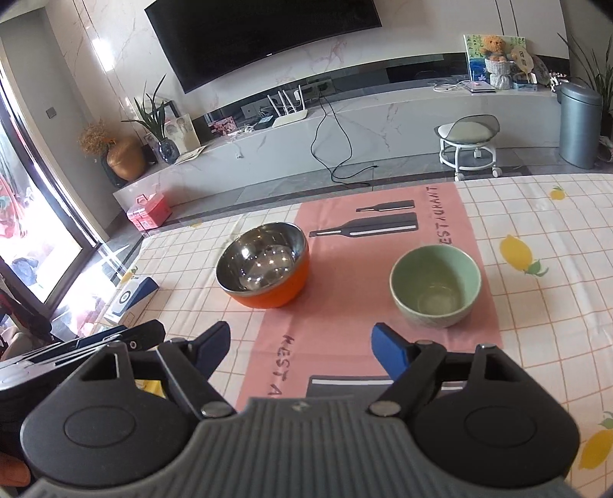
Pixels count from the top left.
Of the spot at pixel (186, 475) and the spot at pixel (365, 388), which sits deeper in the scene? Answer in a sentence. Checking the spot at pixel (186, 475) against the spot at pixel (365, 388), the farther from the camera turns out to be the spot at pixel (365, 388).
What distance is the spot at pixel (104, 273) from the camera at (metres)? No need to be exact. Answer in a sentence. The distance from the camera to the spot at pixel (104, 273) is 1.69m.
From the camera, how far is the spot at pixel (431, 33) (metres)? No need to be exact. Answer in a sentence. The spot at pixel (431, 33) sits 1.00m from the camera.
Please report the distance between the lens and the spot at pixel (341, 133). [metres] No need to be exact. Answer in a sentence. The spot at pixel (341, 133) sits 1.31m from the camera.
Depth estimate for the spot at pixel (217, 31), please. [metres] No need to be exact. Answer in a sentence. The spot at pixel (217, 31) has a depth from the camera of 1.12m.
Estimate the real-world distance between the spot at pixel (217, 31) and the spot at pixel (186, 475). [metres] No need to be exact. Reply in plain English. Straight-line distance, the spot at pixel (217, 31) to the spot at pixel (186, 475): 1.71m.
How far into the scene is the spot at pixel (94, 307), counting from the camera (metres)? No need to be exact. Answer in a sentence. The picture puts the spot at pixel (94, 307) at a depth of 1.45m.
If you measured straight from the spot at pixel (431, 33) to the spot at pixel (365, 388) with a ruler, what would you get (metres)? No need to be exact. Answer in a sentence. The actual distance between the spot at pixel (431, 33) and the spot at pixel (365, 388) is close to 1.58m.
